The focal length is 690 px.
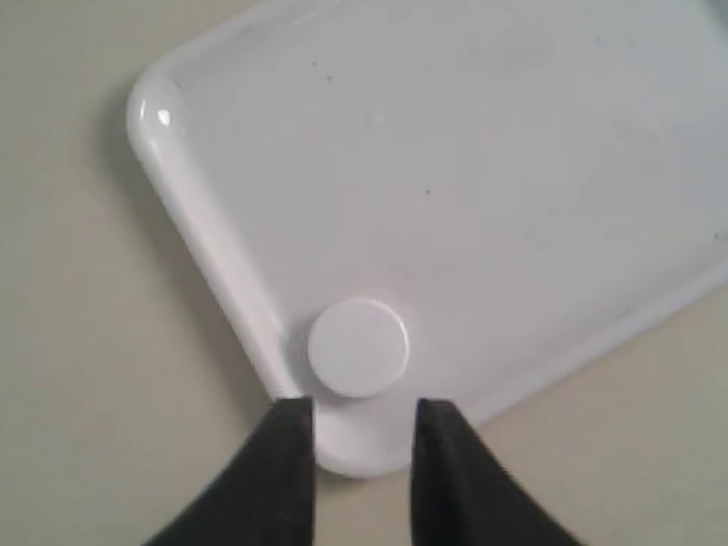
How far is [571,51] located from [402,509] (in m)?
0.202

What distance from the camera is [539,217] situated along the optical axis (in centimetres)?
28.7

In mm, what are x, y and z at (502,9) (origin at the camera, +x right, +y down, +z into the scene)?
(60, -114, 302)

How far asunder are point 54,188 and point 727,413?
0.282 metres

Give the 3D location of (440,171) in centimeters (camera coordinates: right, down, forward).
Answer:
(3.2, -4.3, 29.2)

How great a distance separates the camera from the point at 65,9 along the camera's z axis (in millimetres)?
308

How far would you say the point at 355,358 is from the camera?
0.278 metres

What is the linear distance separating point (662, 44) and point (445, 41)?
9.1cm

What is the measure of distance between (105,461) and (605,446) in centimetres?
19.3

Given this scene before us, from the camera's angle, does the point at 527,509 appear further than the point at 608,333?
No

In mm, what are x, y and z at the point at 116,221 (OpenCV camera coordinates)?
(-104, -22, 293)

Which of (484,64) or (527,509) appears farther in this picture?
(484,64)

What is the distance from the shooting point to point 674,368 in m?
0.265

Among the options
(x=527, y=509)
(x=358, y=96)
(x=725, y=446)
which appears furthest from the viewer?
(x=358, y=96)

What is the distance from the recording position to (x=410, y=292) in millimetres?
284

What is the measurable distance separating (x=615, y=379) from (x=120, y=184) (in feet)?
0.705

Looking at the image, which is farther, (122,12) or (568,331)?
(122,12)

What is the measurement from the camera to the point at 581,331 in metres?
0.271

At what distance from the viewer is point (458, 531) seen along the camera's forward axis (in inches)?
3.46

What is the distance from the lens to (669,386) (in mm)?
264

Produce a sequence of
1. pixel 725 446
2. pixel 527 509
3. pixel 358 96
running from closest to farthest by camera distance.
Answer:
pixel 527 509, pixel 725 446, pixel 358 96

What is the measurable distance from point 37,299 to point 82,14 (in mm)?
126

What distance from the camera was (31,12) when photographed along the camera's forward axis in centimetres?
30.8
